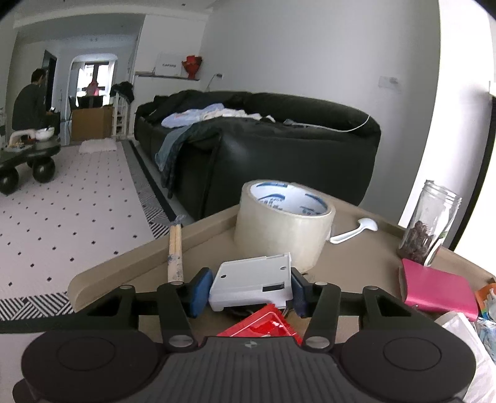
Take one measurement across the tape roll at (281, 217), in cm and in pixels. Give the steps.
True size ~ 8.1 cm
Edge pixels: (239, 210), (328, 236)
Size in pixels = sqrt((328 - 239)**2 + (236 - 210)**2) = 93 px
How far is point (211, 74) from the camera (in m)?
2.86
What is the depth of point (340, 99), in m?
1.37
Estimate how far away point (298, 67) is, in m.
1.59
